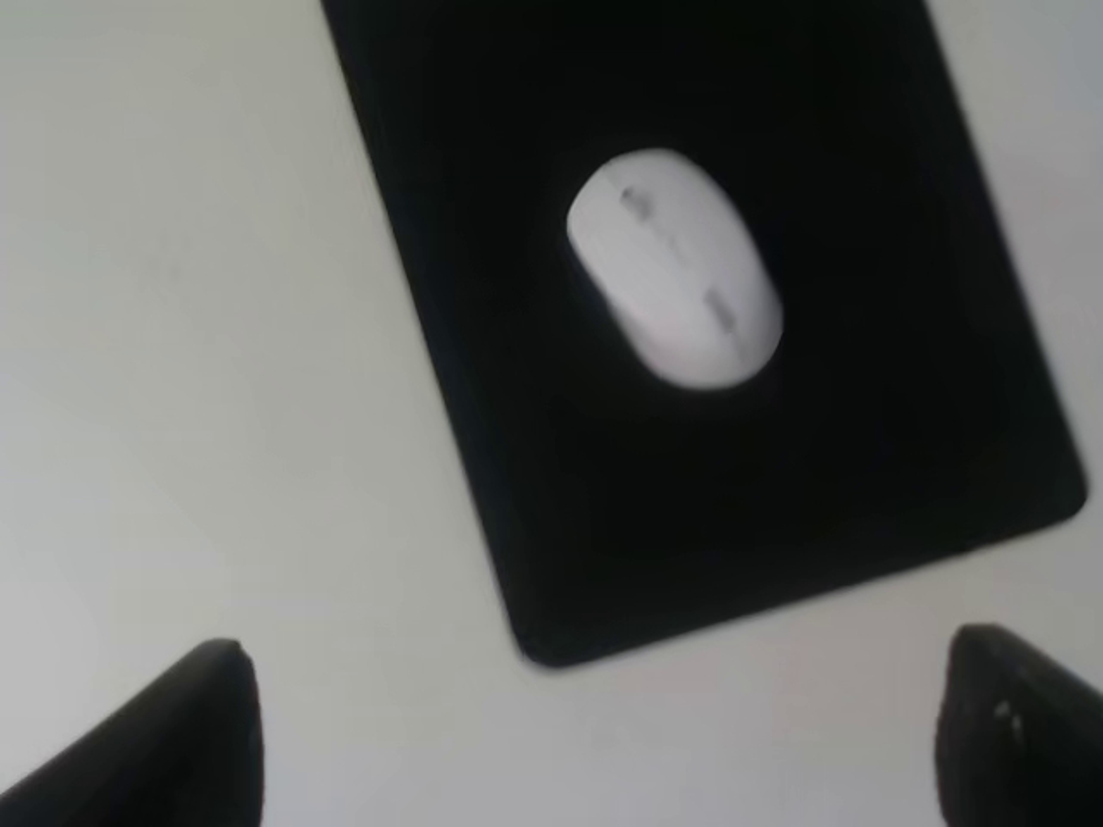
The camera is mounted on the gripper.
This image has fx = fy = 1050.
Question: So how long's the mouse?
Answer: Approximately 4.1 inches.

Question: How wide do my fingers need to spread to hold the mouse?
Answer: Approximately 2.5 inches.

